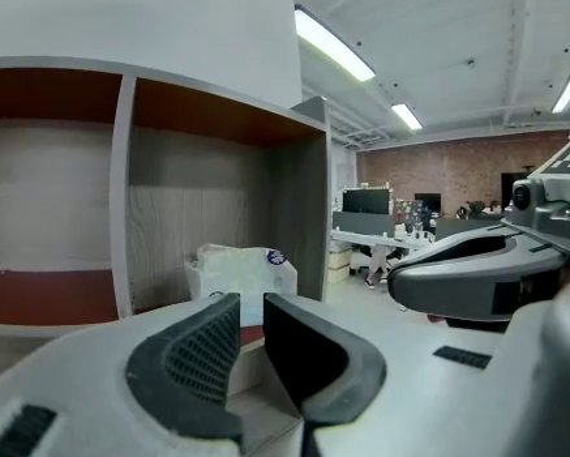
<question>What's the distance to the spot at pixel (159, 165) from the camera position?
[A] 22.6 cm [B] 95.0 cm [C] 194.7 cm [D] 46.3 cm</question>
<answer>[A]</answer>
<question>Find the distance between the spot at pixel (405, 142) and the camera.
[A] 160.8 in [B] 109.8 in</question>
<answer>[A]</answer>
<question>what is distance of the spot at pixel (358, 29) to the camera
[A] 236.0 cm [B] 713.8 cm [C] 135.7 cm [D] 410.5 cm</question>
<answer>[C]</answer>
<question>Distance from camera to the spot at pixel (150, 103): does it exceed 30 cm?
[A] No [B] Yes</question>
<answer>[A]</answer>
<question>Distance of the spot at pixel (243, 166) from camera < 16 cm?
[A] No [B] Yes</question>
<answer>[A]</answer>
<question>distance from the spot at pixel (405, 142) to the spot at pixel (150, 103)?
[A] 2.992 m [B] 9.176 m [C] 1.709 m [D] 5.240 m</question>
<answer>[D]</answer>
